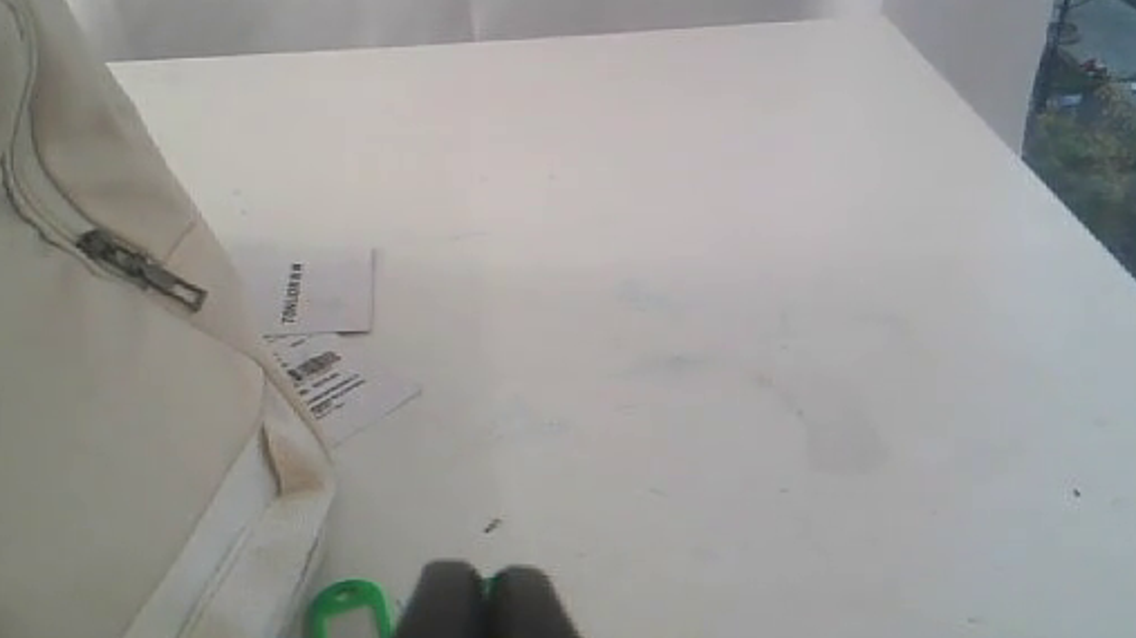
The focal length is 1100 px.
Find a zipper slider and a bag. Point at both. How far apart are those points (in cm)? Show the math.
Zipper slider: at (97, 245), depth ~ 35.5 cm
Bag: at (52, 464), depth ~ 29.1 cm
Gap across the image ~ 6.5 cm
Depth gap = 35.5 - 29.1 = 6.4 cm
Straight-line distance = sqrt(gap across the image**2 + depth gap**2) = sqrt(6.5**2 + 6.4**2) = 9.1 cm
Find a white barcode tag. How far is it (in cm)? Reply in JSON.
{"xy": [346, 390], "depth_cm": 42.2}
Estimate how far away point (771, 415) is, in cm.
39.4
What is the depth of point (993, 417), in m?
0.383
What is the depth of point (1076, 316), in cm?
42.6
